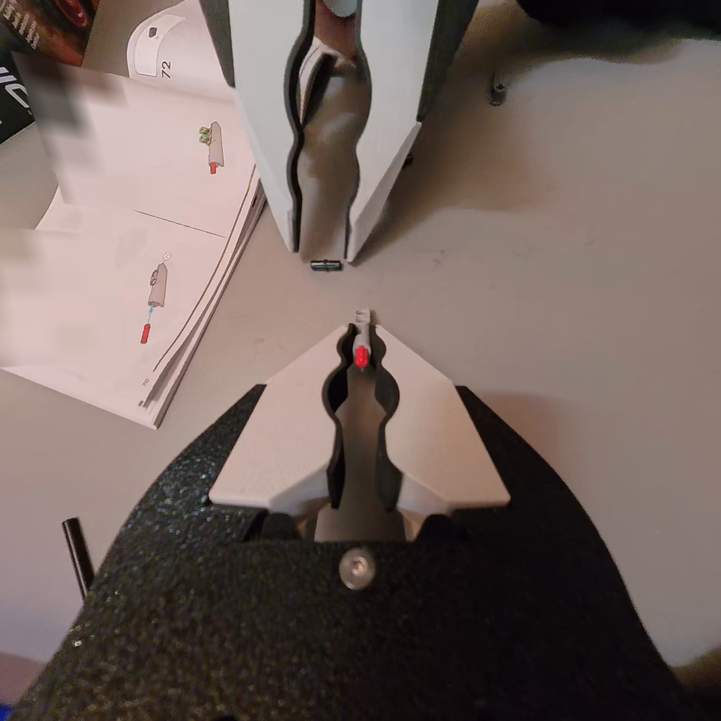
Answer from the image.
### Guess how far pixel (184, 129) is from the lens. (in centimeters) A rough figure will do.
about 17 cm

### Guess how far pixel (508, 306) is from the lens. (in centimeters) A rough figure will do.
about 15 cm

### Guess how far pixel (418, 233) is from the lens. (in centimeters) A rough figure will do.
about 17 cm

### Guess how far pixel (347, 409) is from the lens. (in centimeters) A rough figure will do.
about 15 cm

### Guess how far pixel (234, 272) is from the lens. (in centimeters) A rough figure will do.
about 17 cm

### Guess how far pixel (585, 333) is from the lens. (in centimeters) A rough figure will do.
about 15 cm

